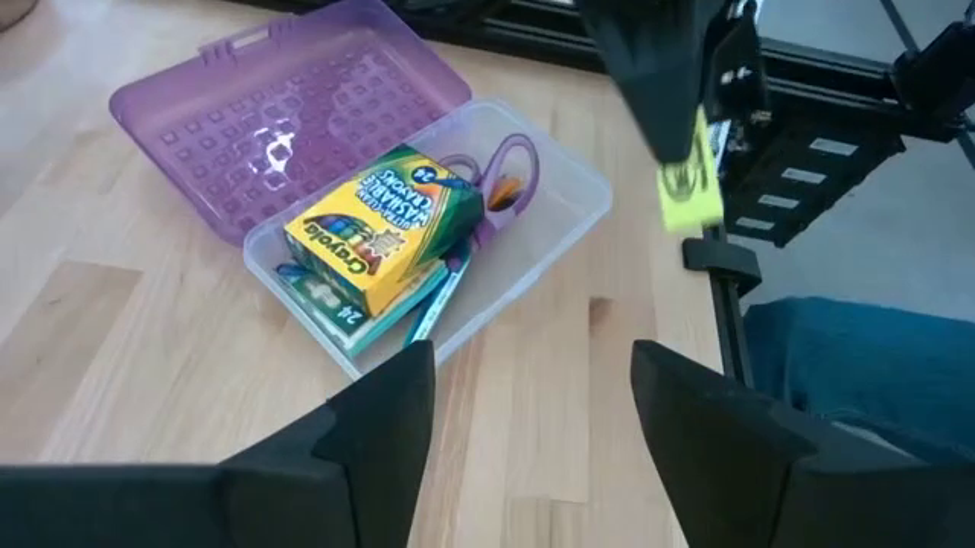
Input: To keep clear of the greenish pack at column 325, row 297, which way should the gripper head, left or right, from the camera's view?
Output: right
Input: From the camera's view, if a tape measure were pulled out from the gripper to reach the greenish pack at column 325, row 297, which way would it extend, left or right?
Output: left
